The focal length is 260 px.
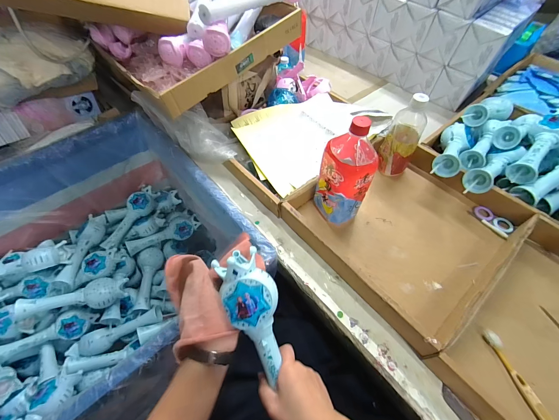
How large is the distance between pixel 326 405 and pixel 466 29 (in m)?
0.872

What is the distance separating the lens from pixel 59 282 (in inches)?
26.63

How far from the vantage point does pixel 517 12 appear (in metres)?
0.667

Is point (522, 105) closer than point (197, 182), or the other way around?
point (197, 182)

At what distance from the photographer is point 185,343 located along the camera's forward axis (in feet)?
1.005

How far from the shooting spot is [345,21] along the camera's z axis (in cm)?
87.0

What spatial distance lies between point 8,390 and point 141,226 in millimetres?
476

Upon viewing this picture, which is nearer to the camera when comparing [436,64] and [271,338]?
[271,338]

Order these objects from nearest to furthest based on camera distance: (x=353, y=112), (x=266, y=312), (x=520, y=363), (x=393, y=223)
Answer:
(x=266, y=312) → (x=520, y=363) → (x=393, y=223) → (x=353, y=112)

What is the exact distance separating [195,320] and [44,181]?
66.6cm

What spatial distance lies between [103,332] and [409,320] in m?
0.757

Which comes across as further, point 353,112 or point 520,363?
point 353,112

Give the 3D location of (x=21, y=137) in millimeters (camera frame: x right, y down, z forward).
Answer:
(-683, -192, 686)

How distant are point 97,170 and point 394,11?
3.206 feet

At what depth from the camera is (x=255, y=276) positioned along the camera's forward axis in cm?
34.7

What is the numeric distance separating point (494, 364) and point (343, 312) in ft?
0.758

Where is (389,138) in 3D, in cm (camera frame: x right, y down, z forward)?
(24.4, -15.7, 57.5)

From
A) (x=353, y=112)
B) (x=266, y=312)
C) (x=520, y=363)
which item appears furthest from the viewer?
(x=353, y=112)

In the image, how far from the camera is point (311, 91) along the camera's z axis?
0.734 m

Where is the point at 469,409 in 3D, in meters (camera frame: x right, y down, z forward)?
(0.268, 0.281, 0.366)

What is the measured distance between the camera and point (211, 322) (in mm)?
322

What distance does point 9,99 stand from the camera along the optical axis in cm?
58.6

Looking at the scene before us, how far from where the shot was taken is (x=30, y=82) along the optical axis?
58.6 cm
